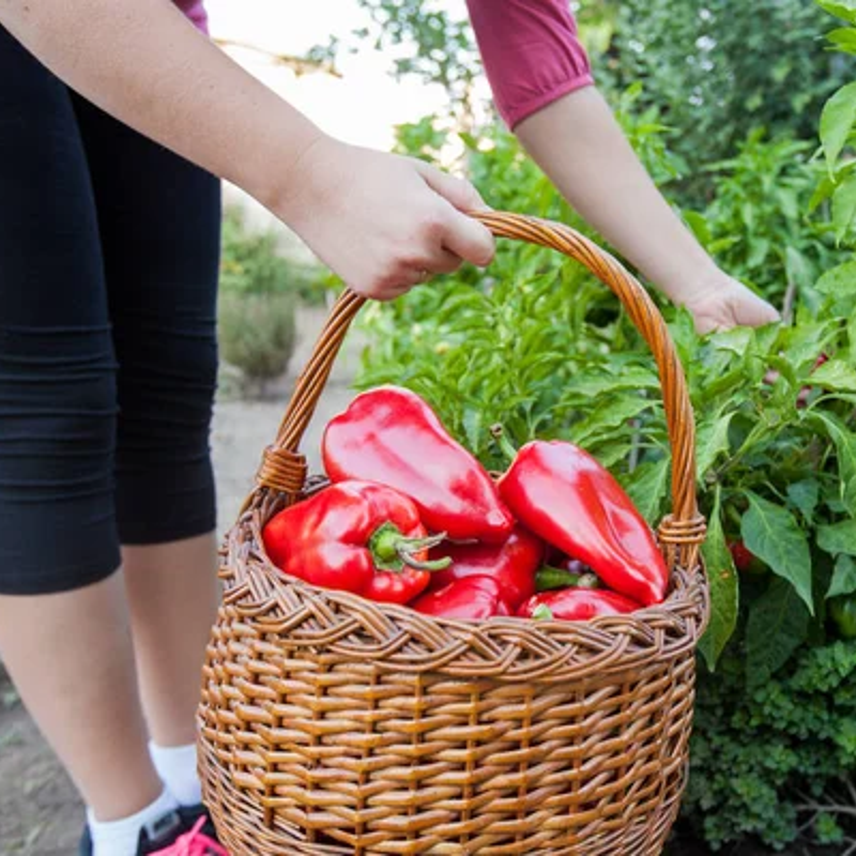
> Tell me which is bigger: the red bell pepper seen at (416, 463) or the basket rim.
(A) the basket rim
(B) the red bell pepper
A
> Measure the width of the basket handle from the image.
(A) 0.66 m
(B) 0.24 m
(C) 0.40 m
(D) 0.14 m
B
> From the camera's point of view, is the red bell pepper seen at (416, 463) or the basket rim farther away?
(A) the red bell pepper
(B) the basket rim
A
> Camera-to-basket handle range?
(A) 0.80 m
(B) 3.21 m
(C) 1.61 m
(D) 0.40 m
A
